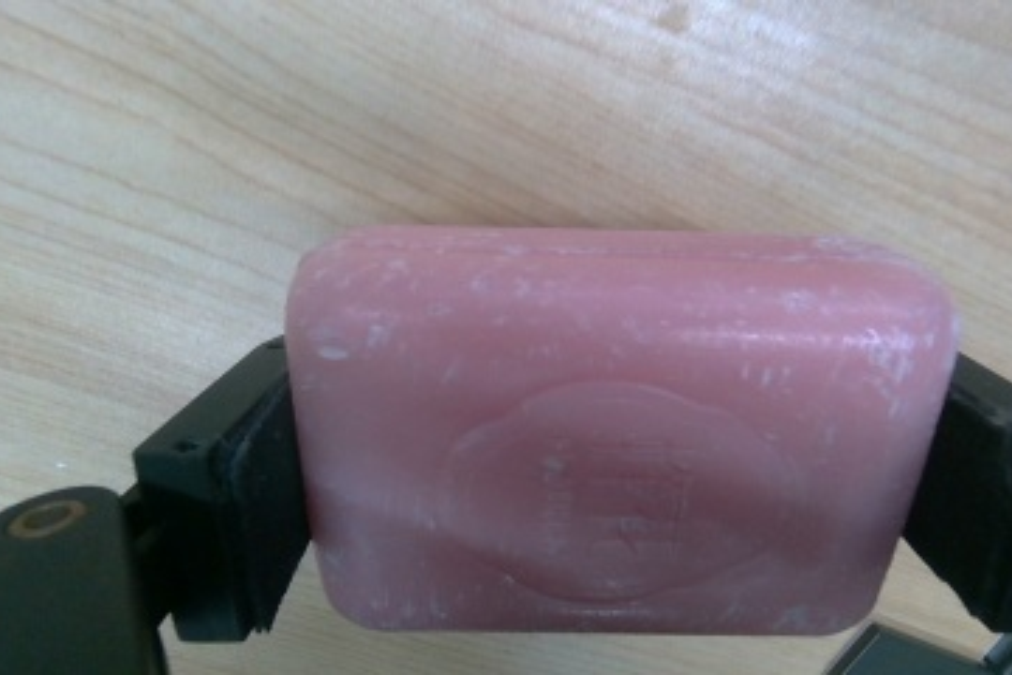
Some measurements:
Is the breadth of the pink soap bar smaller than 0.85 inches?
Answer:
no
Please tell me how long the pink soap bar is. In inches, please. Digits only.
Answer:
2.8
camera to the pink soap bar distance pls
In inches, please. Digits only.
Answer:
2.6
